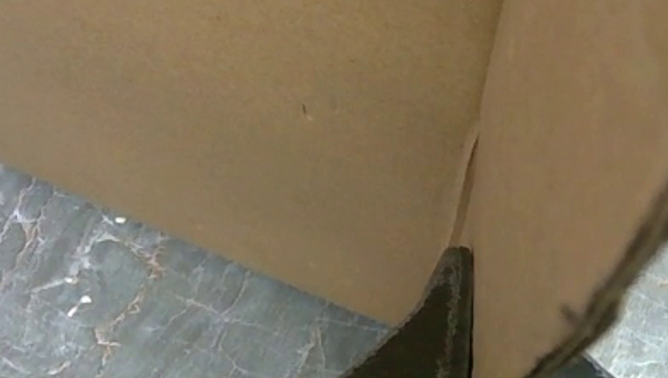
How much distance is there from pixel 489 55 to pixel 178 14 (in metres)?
0.064

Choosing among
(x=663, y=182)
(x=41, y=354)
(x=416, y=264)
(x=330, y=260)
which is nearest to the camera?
(x=663, y=182)

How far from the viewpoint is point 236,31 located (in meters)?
0.146

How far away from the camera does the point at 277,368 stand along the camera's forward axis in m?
0.278

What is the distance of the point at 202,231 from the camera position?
26.9 centimetres

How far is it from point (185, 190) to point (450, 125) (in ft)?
0.386

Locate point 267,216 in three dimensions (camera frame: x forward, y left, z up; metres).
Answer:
(0.226, 0.018, -0.008)

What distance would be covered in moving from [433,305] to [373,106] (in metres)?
0.050

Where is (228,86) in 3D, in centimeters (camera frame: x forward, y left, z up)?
(16.7, 2.2, 2.2)

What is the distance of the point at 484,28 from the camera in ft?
0.377

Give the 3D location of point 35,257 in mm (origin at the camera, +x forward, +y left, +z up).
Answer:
(300, 107, -25)

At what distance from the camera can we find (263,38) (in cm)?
14.4

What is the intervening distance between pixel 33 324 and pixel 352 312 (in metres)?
0.112

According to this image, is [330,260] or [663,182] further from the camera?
[330,260]

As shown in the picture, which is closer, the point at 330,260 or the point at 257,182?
the point at 257,182

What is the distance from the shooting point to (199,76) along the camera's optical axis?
168 mm

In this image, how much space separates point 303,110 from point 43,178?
0.174 metres

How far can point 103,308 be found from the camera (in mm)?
291

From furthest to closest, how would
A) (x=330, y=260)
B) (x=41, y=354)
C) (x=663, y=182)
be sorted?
(x=41, y=354)
(x=330, y=260)
(x=663, y=182)

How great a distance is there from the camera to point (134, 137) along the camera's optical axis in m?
0.217

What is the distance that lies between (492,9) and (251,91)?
67 millimetres

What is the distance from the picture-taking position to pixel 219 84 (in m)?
0.167
